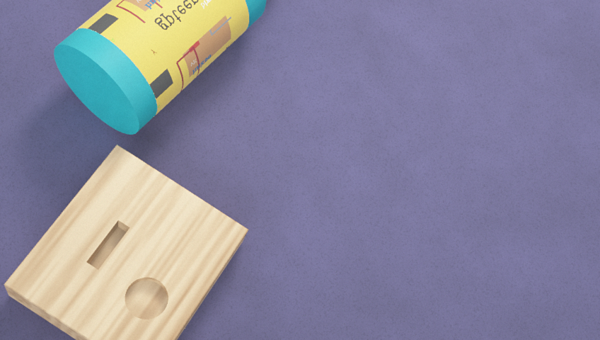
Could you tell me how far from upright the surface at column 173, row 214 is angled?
90 deg
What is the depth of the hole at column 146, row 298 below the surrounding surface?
6 mm
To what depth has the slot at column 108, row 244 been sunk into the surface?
11 mm
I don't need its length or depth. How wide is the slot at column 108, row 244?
8 mm
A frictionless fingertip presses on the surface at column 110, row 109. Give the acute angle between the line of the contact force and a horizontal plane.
0 deg
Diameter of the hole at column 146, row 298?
23 mm
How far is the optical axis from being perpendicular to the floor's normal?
64 deg
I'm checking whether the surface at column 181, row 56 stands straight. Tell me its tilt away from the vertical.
39 deg
